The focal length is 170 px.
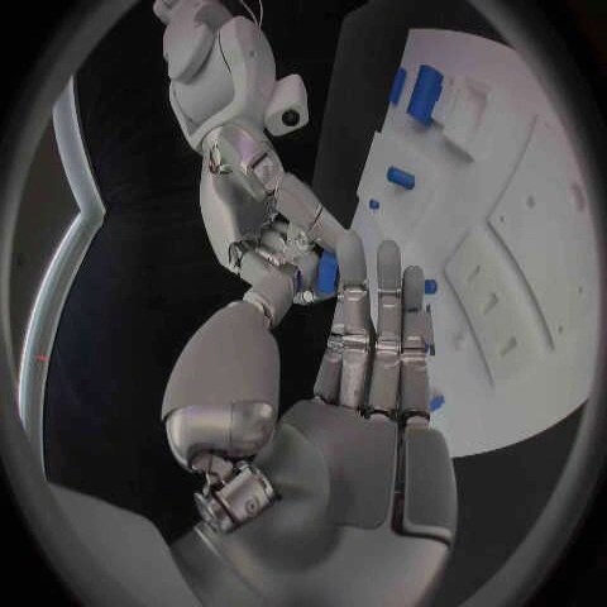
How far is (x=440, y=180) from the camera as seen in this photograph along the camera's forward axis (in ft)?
0.471

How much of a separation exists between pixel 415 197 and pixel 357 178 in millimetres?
193

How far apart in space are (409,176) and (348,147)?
25.3 centimetres

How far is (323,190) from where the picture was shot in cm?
54.7

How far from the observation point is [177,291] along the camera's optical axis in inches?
26.39

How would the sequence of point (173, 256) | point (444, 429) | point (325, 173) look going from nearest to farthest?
point (444, 429) → point (325, 173) → point (173, 256)

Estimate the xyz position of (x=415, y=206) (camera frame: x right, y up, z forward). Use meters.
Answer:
(0.136, 0.096, 0.178)

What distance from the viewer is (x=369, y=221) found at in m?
0.299

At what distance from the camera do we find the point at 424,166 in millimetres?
165

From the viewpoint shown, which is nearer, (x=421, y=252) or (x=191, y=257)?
(x=421, y=252)

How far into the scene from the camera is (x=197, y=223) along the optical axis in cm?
87.2

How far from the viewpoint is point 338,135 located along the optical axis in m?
0.390

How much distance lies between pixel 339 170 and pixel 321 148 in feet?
0.608

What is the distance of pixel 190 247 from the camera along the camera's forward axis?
2.591 ft

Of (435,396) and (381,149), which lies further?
(381,149)

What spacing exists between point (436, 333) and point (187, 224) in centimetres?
119.0

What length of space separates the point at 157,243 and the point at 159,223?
0.167m

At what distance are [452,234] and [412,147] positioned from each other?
0.378 ft

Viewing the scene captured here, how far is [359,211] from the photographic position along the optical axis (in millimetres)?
330

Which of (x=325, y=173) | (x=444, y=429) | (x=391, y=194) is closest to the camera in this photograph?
(x=444, y=429)

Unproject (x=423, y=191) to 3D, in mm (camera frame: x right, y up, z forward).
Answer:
(140, 107, 163)

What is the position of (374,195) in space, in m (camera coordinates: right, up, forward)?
(0.114, 0.144, 0.253)

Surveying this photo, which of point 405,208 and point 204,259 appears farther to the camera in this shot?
point 204,259
